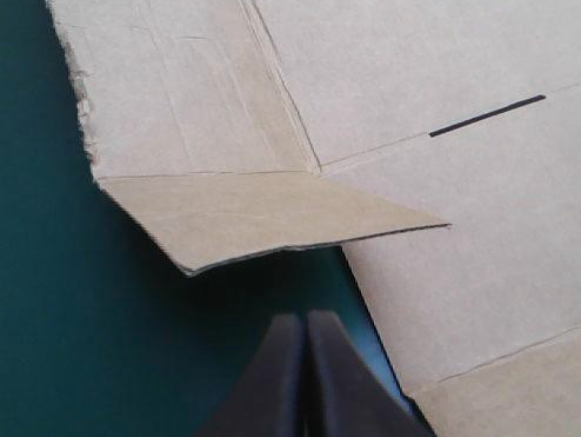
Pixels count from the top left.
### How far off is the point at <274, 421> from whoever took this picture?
79 mm.

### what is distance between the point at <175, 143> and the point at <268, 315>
88 mm.

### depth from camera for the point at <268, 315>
233 mm.

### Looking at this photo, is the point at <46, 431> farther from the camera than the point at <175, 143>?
No.

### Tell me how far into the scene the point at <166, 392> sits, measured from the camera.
223 mm.

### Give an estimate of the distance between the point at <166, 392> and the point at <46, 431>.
45 mm.

